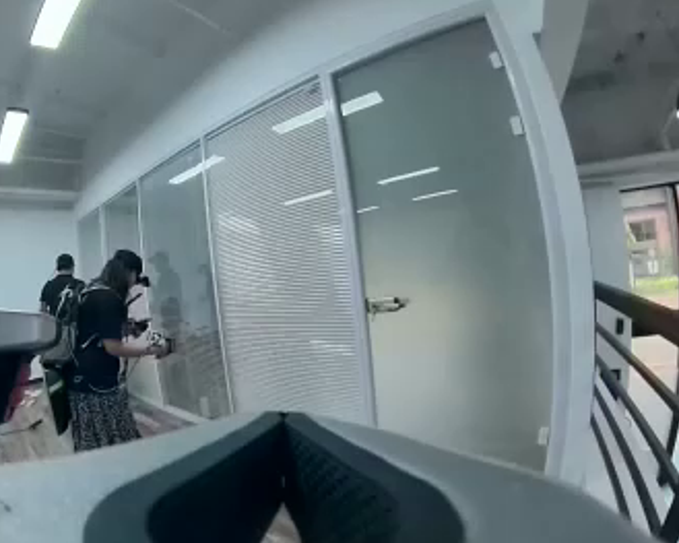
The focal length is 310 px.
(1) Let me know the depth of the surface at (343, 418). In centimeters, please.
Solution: roughly 173.9cm
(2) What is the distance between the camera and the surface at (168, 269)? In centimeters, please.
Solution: roughly 244.5cm
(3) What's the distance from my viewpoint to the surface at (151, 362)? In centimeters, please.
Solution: roughly 268.2cm
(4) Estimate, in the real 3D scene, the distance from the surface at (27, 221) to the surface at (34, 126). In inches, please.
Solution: roughly 53.4in
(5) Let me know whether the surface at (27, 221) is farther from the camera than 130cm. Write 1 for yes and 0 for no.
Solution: 1
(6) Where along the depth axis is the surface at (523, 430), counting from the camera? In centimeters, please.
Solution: roughly 131.4cm
